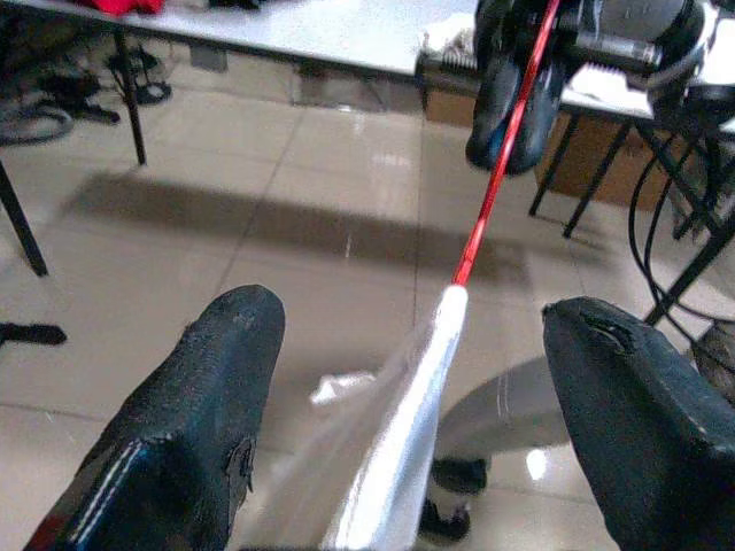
depth from camera for the point at <13, 351>
Tell me briefly.
Answer:
99.1 cm from the camera.
depth from camera for the point at <666, 418>
Tell me briefly.
Answer:
6.5 cm from the camera.
depth from camera for the point at <49, 277>
Tell me briefly.
Answer:
112.9 cm from the camera.
depth from camera for the point at <195, 506>
Tell me briefly.
Answer:
6.2 cm from the camera.
